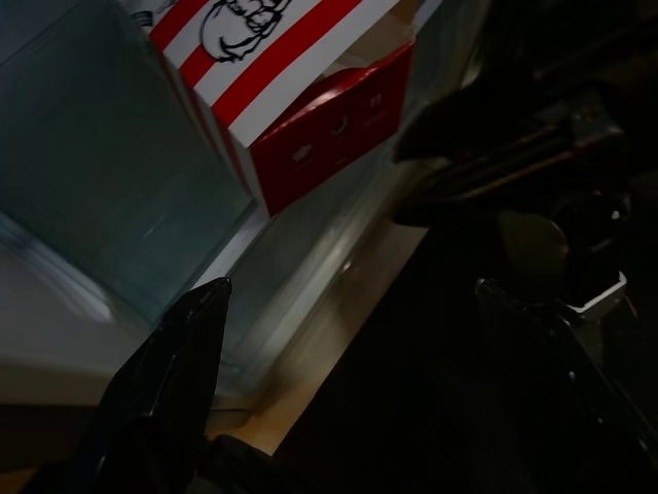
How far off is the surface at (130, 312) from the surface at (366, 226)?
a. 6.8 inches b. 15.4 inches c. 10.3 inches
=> b.
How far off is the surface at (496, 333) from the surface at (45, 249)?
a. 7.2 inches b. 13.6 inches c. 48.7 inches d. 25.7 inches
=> b.
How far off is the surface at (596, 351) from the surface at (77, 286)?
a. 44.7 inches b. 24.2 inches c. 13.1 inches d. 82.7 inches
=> b.
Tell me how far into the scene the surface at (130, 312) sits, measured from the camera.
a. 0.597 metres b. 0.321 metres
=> b.
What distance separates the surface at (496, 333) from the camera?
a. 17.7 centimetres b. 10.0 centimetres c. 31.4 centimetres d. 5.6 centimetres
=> b.
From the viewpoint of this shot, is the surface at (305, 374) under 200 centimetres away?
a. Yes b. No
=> a.
